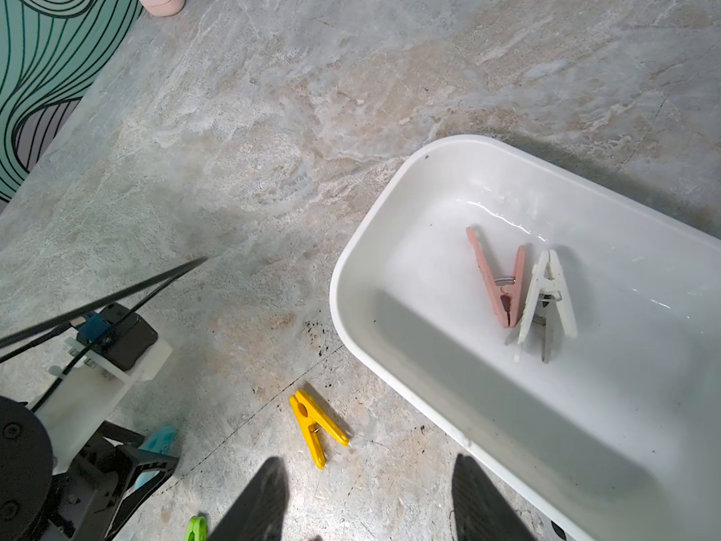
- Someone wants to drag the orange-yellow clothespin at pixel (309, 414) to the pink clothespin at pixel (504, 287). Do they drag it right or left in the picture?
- Right
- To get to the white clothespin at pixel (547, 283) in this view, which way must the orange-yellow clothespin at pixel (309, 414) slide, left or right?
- Right
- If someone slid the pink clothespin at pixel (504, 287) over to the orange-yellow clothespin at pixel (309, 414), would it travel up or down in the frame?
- Down
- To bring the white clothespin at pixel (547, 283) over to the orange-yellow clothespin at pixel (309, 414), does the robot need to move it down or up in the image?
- Down
